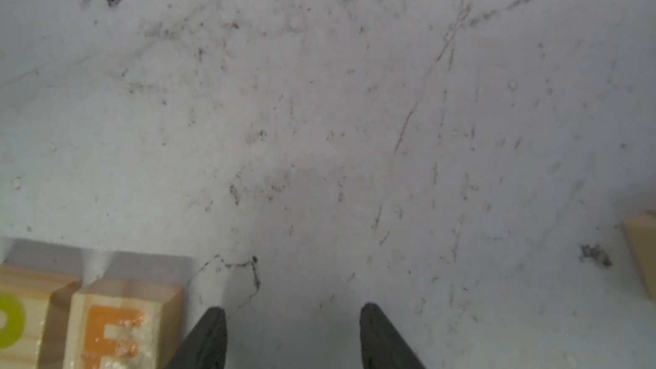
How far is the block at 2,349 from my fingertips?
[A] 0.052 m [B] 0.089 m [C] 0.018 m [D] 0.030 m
[B] 0.089 m
